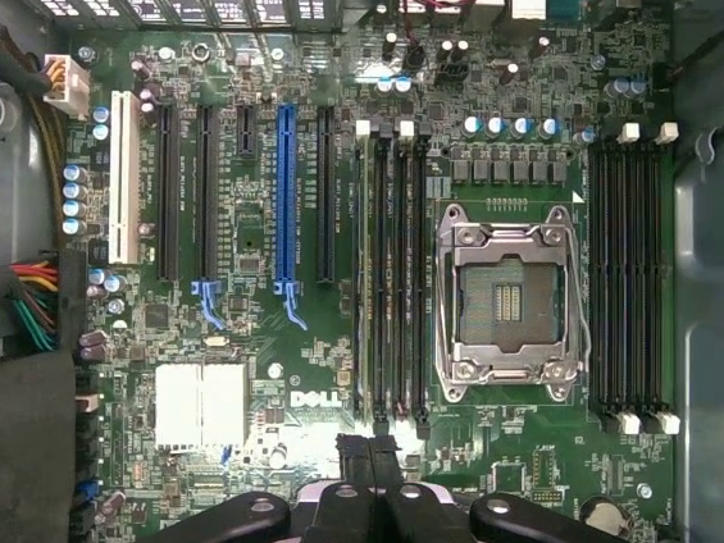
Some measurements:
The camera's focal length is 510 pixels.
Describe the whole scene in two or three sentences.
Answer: A green Dell motherboard sits inside a computer case, seen from above. It has a metal-framed processor socket, banks of memory slots on both sides of it, a row of expansion slots and a silver heatsink. Dark gripper fingers reach in from the bottom edge, and colorful cables are bundled at the left.
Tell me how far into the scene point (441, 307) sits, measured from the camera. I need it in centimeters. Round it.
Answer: 27 centimeters.
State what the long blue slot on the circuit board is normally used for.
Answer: Plugging in an expansion card
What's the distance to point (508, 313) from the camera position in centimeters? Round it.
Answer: 27 centimeters.
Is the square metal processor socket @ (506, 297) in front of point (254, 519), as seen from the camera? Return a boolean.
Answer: False
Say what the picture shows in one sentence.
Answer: The picture shows a robot gripper above a green computer motherboard mounted inside a case.
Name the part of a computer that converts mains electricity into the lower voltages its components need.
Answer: The power supply unit
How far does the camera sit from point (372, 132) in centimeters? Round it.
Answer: 27 centimeters.
